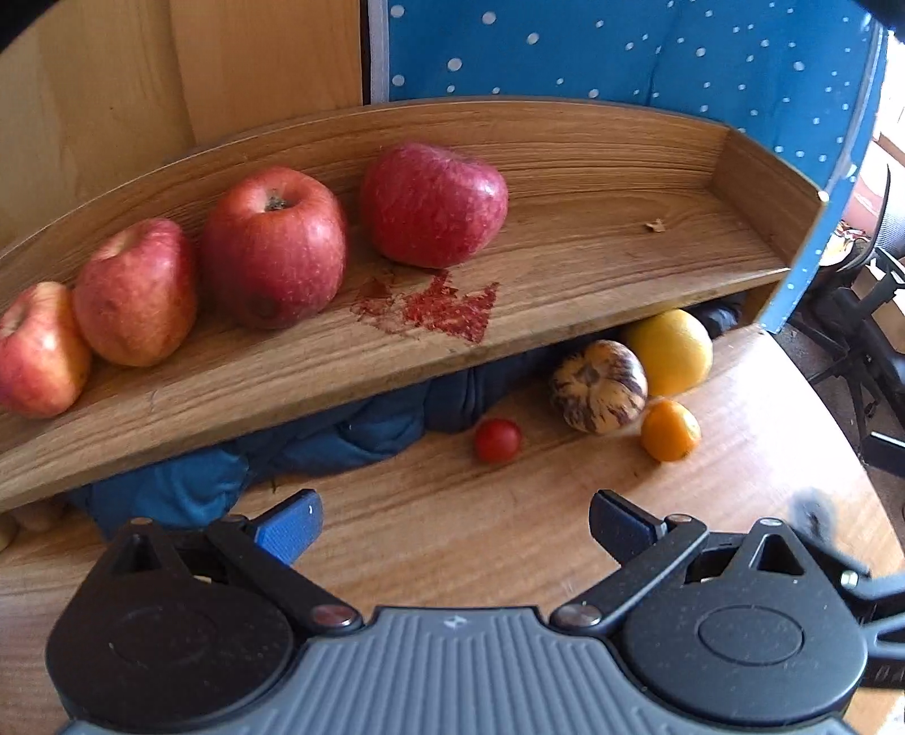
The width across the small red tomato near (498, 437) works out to 2.3 cm.
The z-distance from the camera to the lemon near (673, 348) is 21.1 cm.
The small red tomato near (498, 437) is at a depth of 20.4 cm.
